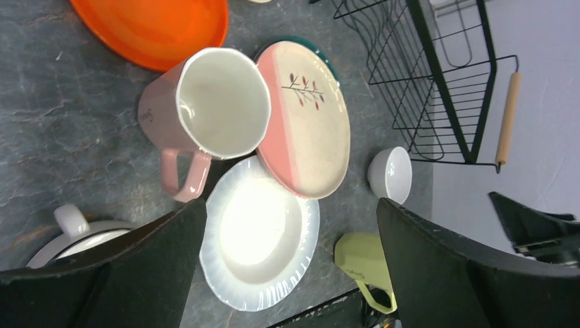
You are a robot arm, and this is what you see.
[request] tcp to the white plate seen at <260, 237> along the approach axis, how far
Give it in centimetres. Just the number.
[reply] 8.7
[request] I need the distance between the fingertips and the pink mug. Give it in centimetres. Just the number.
[reply] 18.4
[request] How far off are the gripper fingertips from the pink-cream teal-rimmed plate seen at <305, 146> in centimetres? Just the number.
[reply] 24.7
[request] Left or right of the gripper: the white plate seen at <260, 237>?
[reply] left
